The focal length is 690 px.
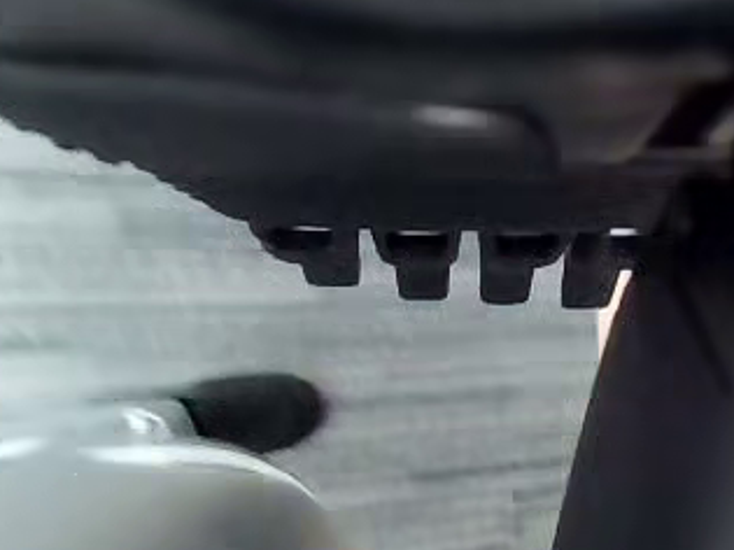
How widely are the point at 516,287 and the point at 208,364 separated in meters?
0.51

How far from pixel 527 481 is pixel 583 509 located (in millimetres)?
633

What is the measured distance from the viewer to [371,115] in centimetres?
5.5

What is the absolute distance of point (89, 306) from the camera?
1.927 feet

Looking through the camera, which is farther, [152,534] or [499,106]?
[152,534]

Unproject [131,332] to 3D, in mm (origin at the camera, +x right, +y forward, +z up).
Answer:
(-185, 591, -49)

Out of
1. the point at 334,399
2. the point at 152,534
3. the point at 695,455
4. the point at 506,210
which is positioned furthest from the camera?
the point at 334,399

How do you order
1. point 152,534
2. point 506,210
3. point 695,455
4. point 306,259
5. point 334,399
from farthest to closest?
1. point 334,399
2. point 152,534
3. point 306,259
4. point 506,210
5. point 695,455

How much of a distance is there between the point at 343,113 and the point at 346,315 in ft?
1.90

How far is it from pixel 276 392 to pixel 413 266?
0.50 metres

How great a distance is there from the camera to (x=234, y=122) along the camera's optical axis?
59 mm

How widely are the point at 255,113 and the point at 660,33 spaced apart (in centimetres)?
3.0

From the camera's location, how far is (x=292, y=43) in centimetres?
5.0

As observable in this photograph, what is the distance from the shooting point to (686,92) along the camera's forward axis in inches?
1.88

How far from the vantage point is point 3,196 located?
0.58 meters

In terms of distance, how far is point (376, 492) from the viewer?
615 millimetres

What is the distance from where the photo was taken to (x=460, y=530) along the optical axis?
0.63m

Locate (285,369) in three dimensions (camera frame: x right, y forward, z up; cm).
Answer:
(-7.0, 61.3, -8.2)

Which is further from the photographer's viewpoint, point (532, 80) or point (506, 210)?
point (506, 210)

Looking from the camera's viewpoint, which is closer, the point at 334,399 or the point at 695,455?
the point at 695,455

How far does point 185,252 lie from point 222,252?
0.03 meters

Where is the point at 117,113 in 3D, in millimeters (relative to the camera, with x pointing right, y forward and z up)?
(-19, 61, 12)

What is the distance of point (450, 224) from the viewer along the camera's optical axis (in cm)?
7.7
